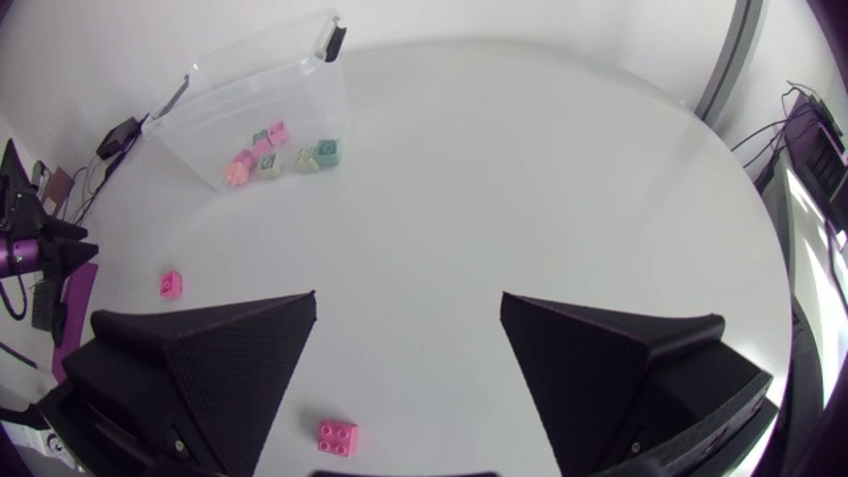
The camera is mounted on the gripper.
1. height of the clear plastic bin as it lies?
18.0 centimeters
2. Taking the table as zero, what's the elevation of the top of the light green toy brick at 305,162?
3.9 centimeters
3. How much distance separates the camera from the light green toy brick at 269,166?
38.9 centimeters
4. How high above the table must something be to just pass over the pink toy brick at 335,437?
2.1 centimeters
